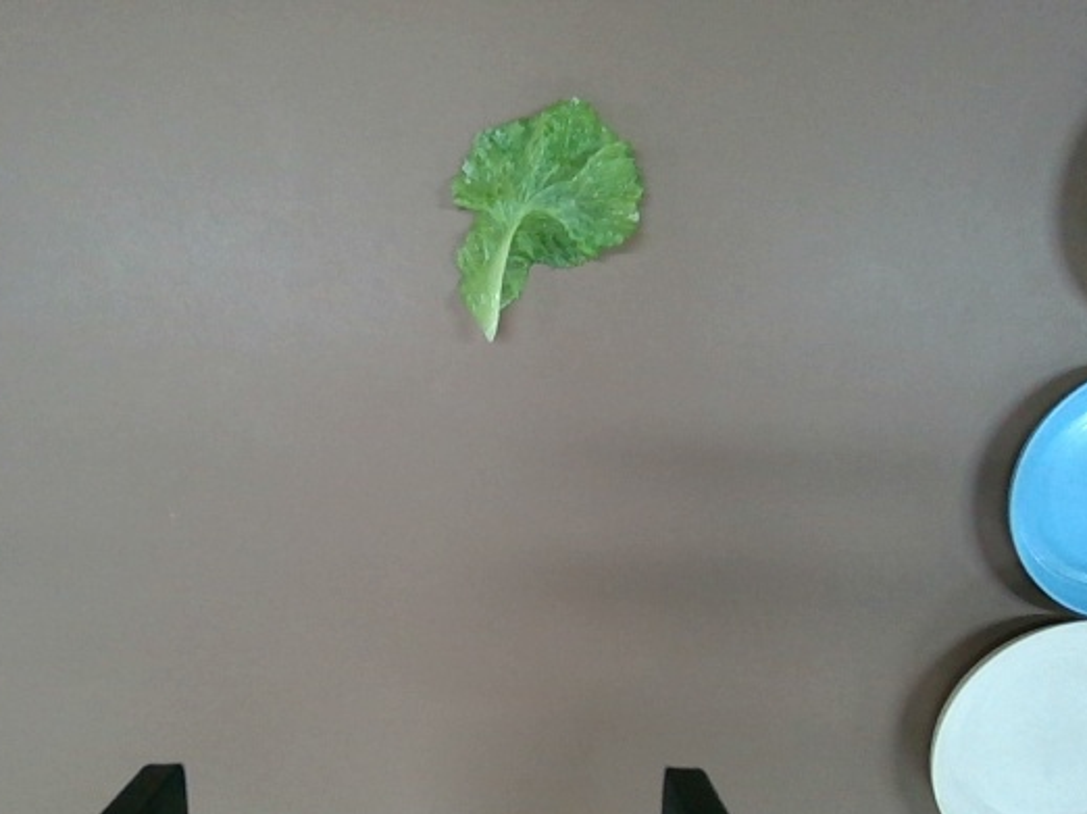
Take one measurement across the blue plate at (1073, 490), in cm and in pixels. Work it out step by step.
True size ≈ 16.4 cm
Opposite edges: (1071, 394), (1071, 608)
Apparent size = 608 - 394 = 214 px
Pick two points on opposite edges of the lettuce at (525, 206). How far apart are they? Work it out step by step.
True size ≈ 13.8 cm
Opposite edges: (458, 257), (618, 137)
Apparent size = sqrt((618 - 458)^2 + (257 - 137)^2) = 200 px
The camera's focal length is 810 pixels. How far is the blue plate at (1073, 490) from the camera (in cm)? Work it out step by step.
Depth = focal length * true size / apparent size = 810 * 16.4 / 214 = 62.1 cm
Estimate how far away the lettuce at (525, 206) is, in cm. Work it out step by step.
Depth = focal length * true size / apparent size = 810 * 13.8 / 200 = 55.9 cm
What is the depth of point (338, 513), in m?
0.64
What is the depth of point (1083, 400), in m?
0.58
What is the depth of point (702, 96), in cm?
56.5
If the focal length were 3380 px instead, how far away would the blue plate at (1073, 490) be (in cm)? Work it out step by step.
Depth = focal length * true size / apparent size = 3380 * 16.4 / 214 = 259.0 cm
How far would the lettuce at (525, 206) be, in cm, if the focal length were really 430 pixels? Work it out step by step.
Depth = focal length * true size / apparent size = 430 * 13.8 / 200 = 29.7 cm
